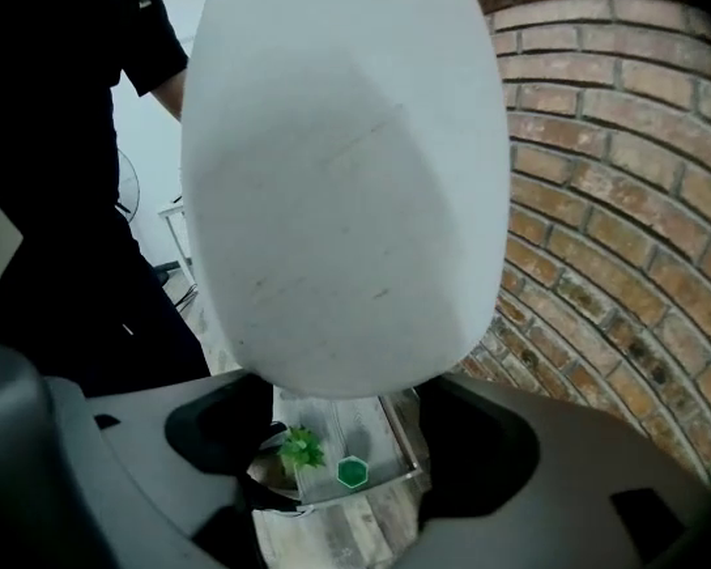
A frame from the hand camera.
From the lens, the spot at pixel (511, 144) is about 28.0 centimeters away.
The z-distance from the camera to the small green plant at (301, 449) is 38.5 centimeters.
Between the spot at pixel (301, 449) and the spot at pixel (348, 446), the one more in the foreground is the spot at pixel (301, 449).
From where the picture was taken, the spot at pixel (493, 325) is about 44.1 centimeters away.
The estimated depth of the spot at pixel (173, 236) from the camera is 113.0 centimeters.
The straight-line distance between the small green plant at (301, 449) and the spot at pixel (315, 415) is 13.4 centimeters.
